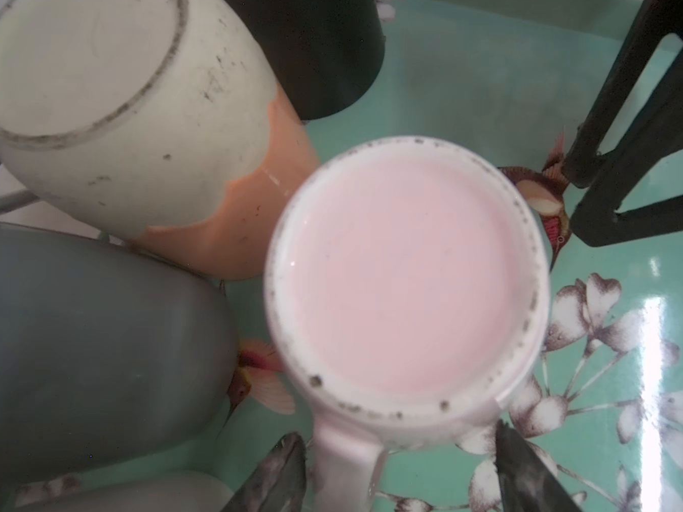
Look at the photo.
Input: is the camera less than 30 cm away from point (598, 227)
Output: Yes.
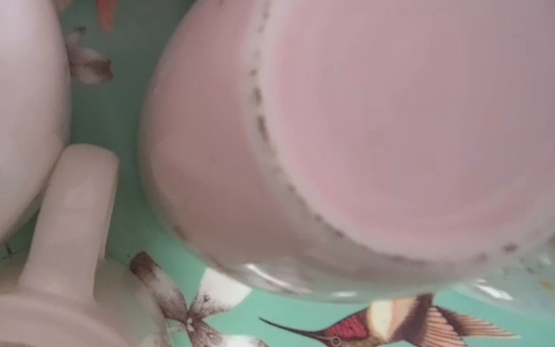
Input: is the camera less than 40 cm away from point (183, 311)
Output: Yes.
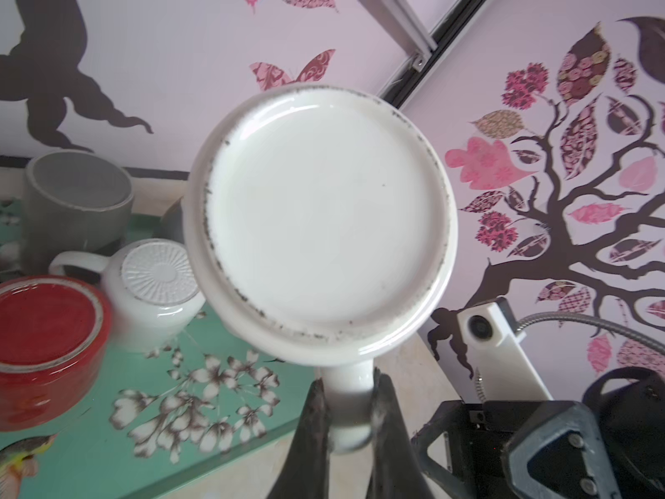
Input: is the camera less than 30 cm away from point (626, 109)
Output: No.
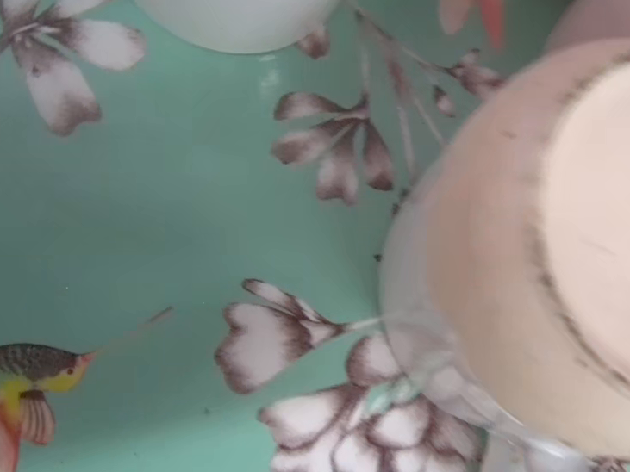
Input: is the camera less than 10 cm away from point (83, 226)
Output: No.
